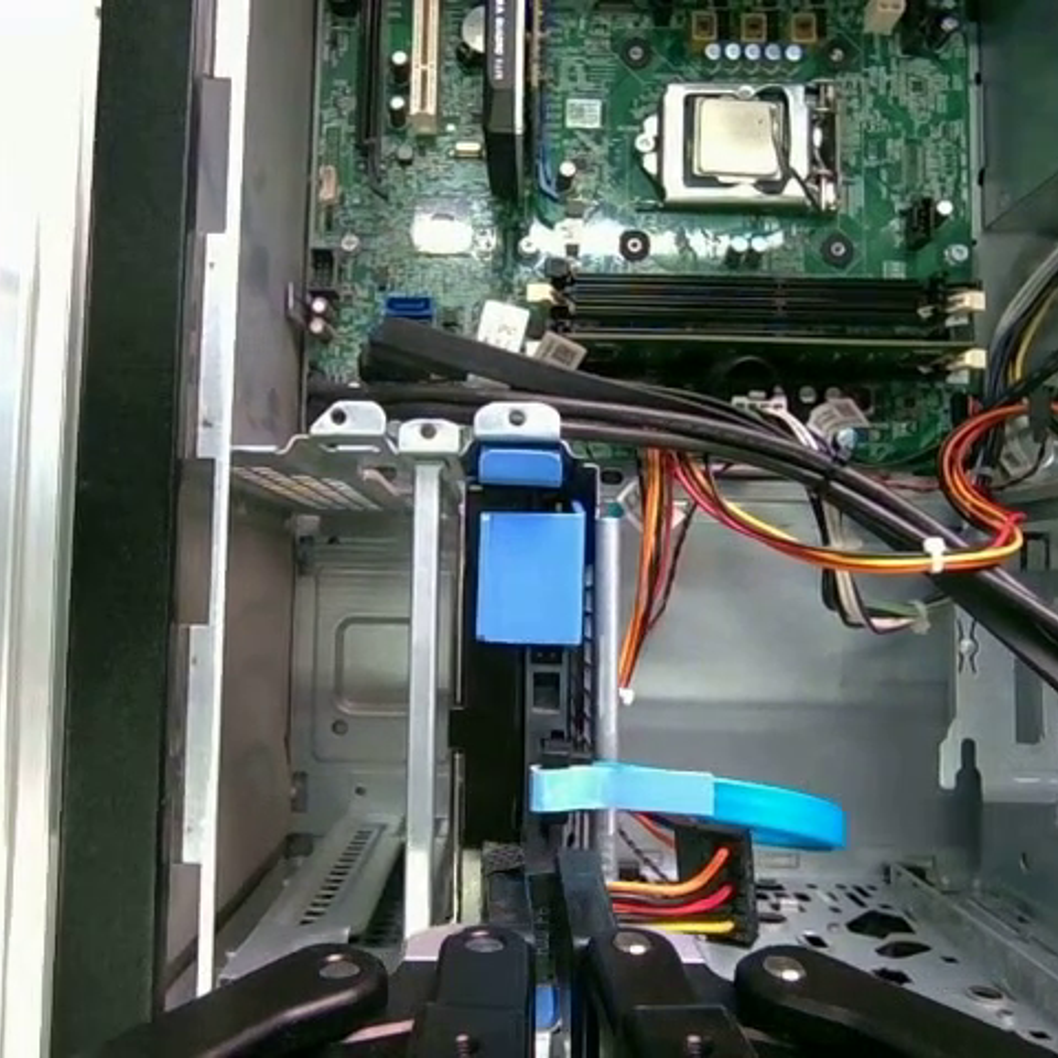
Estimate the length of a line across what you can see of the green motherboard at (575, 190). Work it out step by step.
Actual span ≈ 24.4 cm
Edges: (314, 190), (968, 190)
Span in the image = 968 - 314 = 654 px
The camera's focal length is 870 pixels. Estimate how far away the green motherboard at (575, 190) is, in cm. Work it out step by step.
Depth = focal length · actual span / span in the image = 870 · 24.4 / 654 = 32.5 cm
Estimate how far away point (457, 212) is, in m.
0.323
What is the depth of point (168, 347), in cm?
16.1
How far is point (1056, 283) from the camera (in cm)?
30.5
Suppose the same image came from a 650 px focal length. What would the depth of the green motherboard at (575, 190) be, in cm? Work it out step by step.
Depth = focal length · actual span / span in the image = 650 · 24.4 / 654 = 24.3 cm
